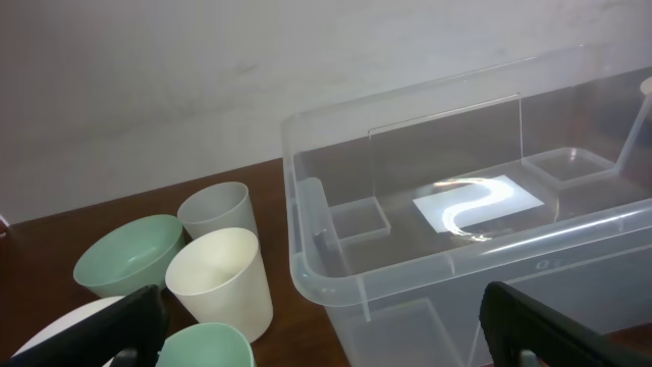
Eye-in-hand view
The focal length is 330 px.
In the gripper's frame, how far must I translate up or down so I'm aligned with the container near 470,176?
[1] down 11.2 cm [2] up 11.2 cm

1

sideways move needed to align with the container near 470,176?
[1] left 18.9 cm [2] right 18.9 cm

2

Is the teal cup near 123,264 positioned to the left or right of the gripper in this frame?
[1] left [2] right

1

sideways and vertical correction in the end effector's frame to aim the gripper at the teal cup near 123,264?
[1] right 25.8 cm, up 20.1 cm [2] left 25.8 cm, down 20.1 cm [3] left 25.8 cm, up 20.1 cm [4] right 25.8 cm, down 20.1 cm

2

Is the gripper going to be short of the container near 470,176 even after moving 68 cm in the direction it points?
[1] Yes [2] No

2

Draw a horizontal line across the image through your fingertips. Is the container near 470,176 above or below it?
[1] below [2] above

2

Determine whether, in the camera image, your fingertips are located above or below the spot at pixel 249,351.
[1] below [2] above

2

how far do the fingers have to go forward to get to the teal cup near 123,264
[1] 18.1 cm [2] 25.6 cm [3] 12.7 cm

2

